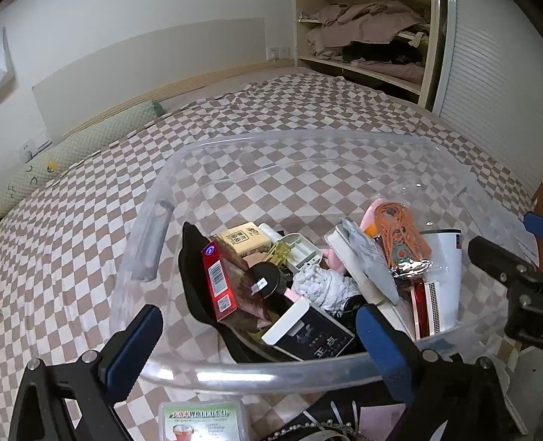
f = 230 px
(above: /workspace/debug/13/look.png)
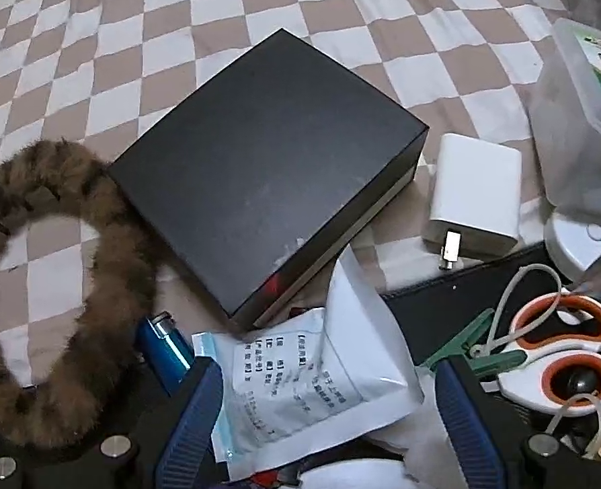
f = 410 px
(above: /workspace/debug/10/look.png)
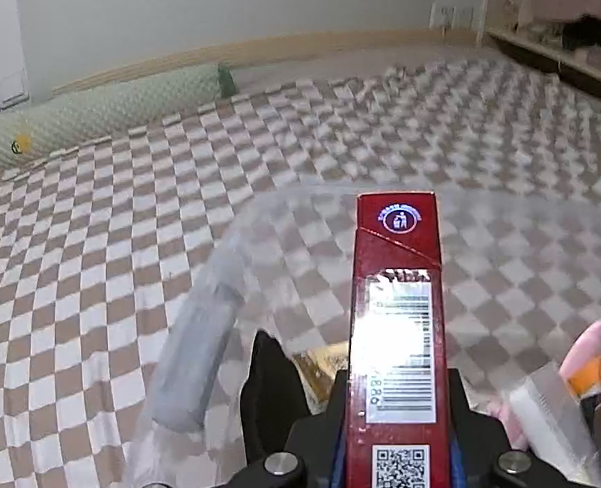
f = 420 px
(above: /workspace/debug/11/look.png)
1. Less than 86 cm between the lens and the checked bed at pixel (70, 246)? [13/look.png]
yep
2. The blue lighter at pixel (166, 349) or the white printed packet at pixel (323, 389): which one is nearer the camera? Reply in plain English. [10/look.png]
Looks like the white printed packet.
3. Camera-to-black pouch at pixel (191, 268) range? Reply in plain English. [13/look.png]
21.1 cm from the camera.
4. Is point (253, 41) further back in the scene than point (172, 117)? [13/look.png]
yep
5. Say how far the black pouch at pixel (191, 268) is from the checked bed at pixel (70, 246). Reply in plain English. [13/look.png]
Best guess: 44.5 cm.
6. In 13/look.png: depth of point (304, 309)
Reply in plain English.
Approximately 20.1 cm.
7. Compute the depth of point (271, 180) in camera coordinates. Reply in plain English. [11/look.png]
About 66.7 cm from the camera.
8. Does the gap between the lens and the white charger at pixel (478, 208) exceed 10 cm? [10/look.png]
yep
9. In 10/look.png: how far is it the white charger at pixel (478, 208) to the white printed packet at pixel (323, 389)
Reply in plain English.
Just about 10.8 cm.
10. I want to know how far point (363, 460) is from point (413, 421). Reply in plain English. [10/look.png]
~3.1 cm
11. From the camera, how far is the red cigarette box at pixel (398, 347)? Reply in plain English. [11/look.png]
It's 9.2 cm away.
